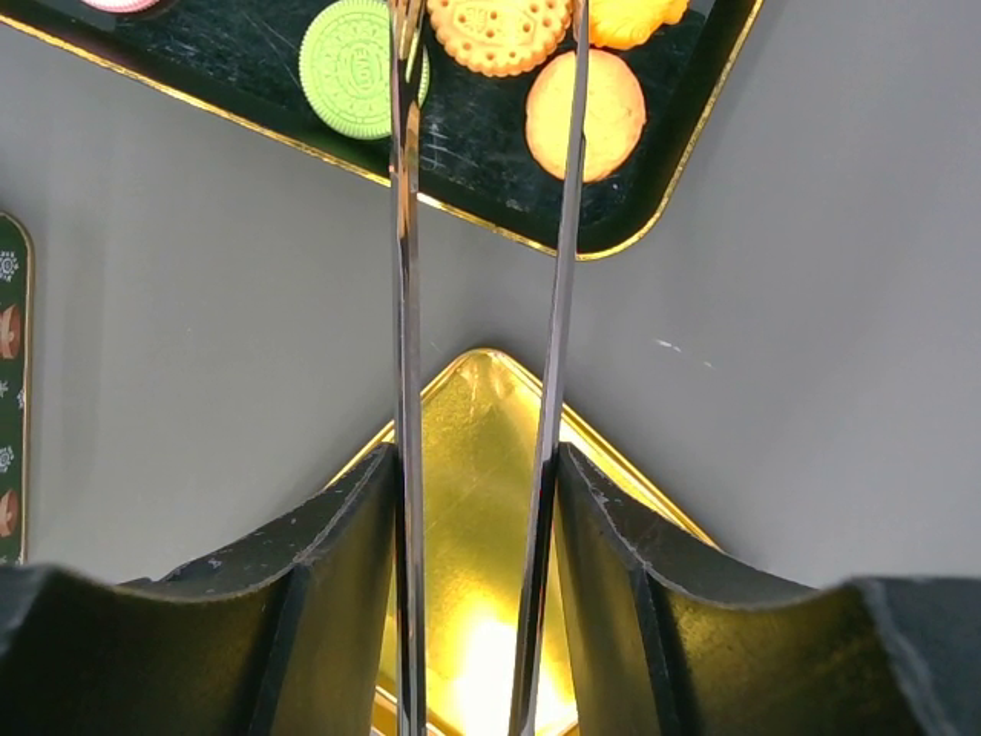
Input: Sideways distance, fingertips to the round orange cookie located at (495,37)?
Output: Right by 6 mm.
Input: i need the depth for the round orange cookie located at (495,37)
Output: Approx. 199 mm.
